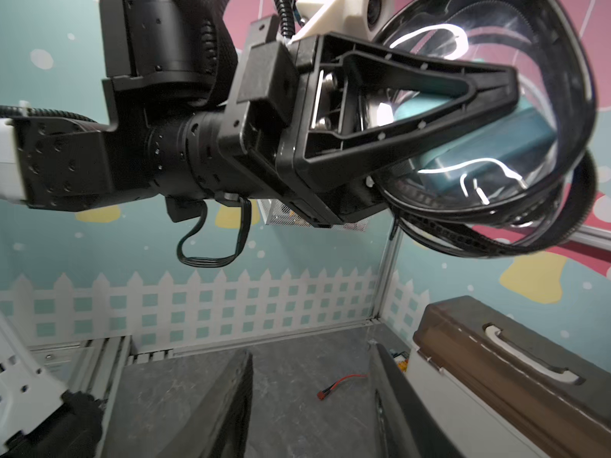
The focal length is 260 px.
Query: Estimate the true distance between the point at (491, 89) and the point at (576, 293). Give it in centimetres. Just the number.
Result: 61.1
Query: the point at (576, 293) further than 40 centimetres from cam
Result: yes
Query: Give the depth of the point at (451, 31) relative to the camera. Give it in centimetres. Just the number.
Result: 11.1
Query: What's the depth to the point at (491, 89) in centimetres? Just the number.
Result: 9.0
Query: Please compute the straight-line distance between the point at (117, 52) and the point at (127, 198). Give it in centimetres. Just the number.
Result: 8.5
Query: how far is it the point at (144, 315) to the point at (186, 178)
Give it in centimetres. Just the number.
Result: 57.6
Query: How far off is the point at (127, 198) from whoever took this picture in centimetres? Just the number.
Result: 16.9
